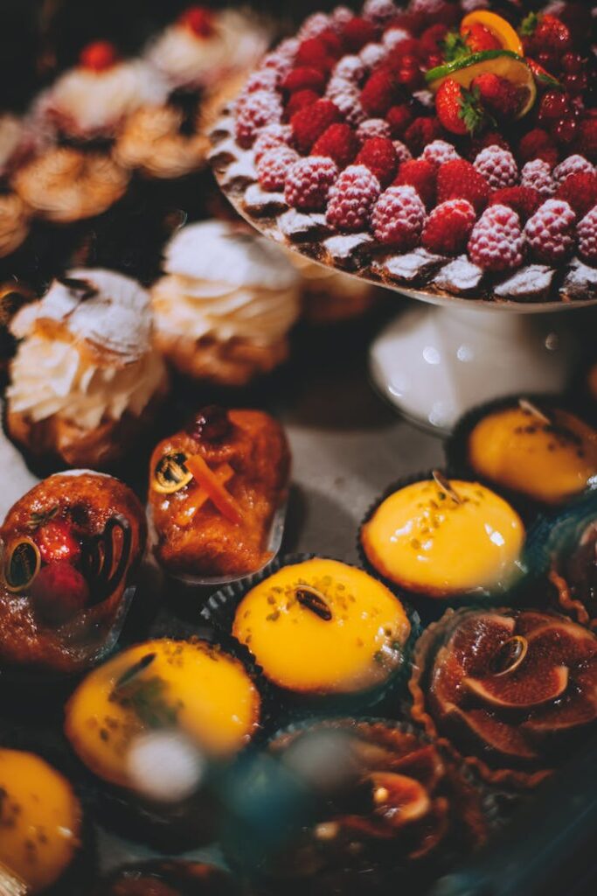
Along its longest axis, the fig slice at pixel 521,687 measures 3.8 centimetres.
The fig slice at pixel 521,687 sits 46.7 centimetres from the camera.
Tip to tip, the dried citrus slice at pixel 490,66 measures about 4.9 centimetres.
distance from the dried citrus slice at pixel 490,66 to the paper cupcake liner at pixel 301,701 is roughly 30.8 centimetres
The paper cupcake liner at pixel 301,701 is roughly 8.7 centimetres across.
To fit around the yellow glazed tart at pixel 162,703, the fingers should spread 7.4 centimetres.
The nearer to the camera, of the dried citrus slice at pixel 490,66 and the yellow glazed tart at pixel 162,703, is the yellow glazed tart.
